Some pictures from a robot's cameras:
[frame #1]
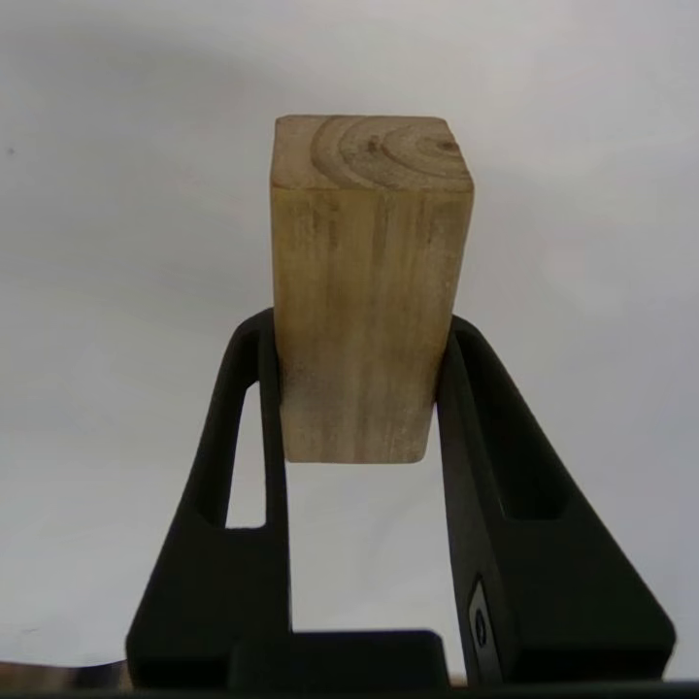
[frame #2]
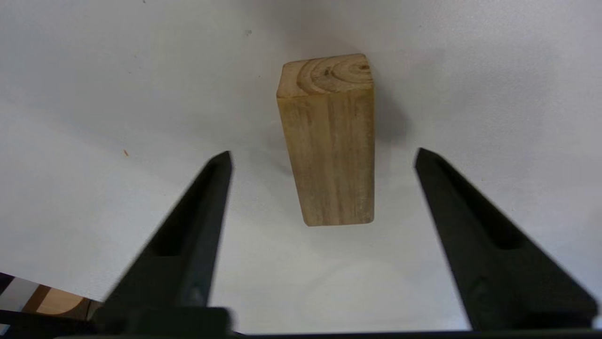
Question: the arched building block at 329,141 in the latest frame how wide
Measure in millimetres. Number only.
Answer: 29

